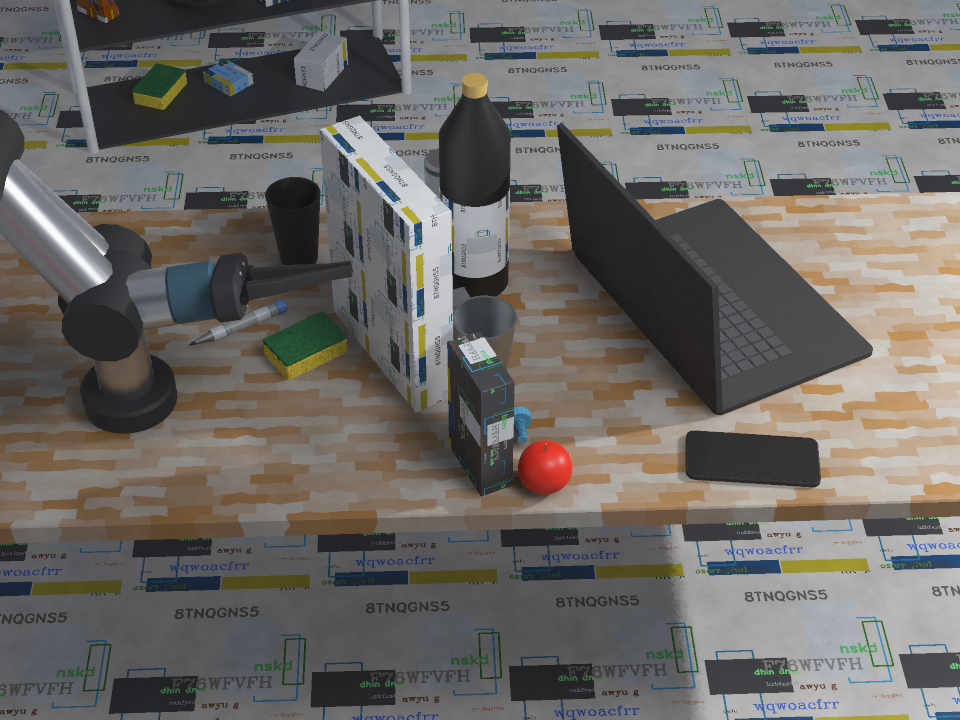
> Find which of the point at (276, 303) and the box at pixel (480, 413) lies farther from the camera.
The point at (276, 303).
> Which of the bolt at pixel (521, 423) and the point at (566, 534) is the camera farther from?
The point at (566, 534).
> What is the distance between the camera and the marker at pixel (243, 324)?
2.08 m.
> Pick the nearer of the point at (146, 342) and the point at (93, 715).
The point at (146, 342).
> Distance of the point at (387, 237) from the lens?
1.85 m.
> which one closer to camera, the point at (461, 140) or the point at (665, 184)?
The point at (461, 140).
